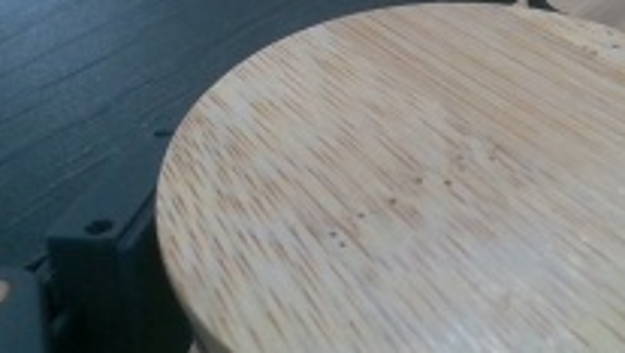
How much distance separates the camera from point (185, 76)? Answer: 0.181 meters
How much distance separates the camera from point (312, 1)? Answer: 0.197 meters
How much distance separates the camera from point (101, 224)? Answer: 0.082 meters
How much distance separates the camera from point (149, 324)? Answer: 0.084 meters
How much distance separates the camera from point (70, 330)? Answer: 0.081 meters
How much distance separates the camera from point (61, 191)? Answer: 0.157 meters
